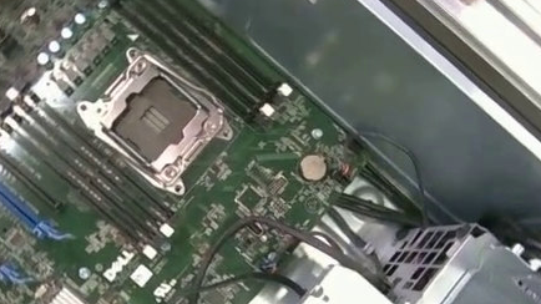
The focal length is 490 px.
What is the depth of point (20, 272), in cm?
36.0
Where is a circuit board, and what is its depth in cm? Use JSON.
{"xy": [72, 227], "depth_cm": 36.5}
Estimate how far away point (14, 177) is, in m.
0.365
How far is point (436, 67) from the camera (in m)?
0.233
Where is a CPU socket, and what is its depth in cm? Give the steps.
Pixel: (156, 116)
Edges: (115, 81), (198, 152)
Size in pixels = √((198 - 115)² + (152 - 81)²) = 109 px
Physical size ≈ 8.3 cm
Distance from the camera = focal length × physical size / size in pixels = 490 × 8.3 / 109 = 37.3 cm
